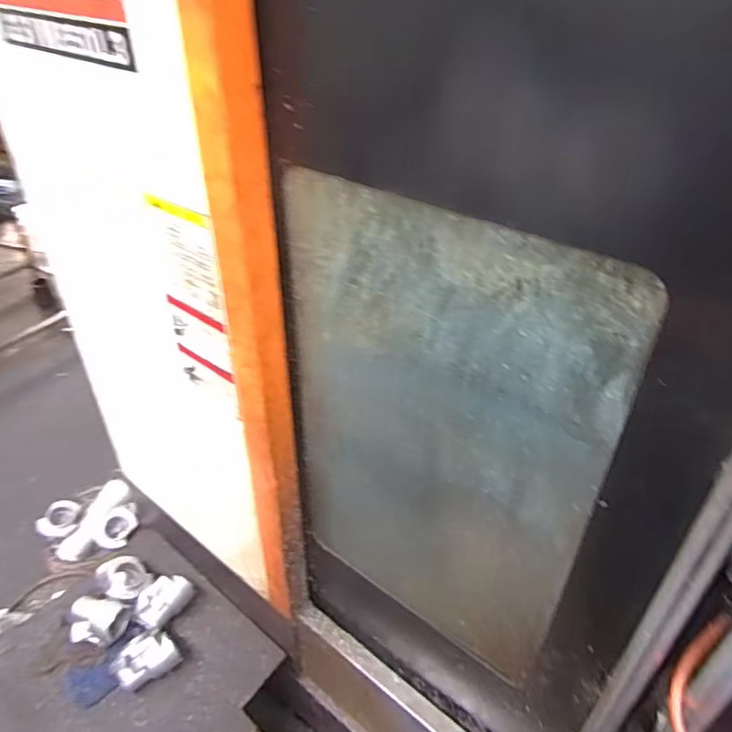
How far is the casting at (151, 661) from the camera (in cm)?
120.5
